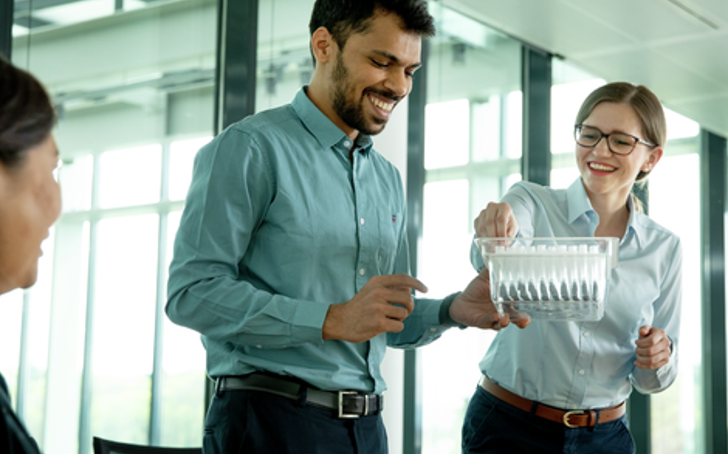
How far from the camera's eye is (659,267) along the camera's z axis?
238cm

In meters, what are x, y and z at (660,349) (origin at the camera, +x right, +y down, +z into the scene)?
(0.63, 0.26, 2.10)

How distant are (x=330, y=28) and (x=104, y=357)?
75.8 inches

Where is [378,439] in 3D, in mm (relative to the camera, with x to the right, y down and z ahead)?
(27, 385, 1816)

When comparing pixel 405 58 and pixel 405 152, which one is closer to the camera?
pixel 405 58

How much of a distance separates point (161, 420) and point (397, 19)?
7.36 feet

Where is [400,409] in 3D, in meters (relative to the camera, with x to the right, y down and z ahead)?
(0.14, 0.69, 3.76)

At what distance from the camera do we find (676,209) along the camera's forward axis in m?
6.96

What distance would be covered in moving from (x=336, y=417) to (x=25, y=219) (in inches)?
36.7

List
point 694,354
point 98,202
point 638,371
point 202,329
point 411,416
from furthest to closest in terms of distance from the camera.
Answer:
point 694,354
point 411,416
point 98,202
point 638,371
point 202,329

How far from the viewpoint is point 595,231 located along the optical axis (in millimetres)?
2434

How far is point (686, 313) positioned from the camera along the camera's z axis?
6.93 meters

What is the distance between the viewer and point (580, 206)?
2.36 metres

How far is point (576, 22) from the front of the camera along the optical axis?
5.29 metres

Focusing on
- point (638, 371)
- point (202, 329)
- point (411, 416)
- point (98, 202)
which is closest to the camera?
point (202, 329)

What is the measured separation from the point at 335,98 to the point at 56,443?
6.33 ft

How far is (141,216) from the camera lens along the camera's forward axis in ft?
11.9

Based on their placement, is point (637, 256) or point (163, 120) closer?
point (637, 256)

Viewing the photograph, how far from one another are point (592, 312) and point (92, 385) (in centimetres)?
228

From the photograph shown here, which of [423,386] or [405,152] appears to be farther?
[423,386]

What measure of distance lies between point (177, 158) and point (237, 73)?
0.43 m

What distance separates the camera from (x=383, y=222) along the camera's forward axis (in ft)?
6.46

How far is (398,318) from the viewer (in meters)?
1.63
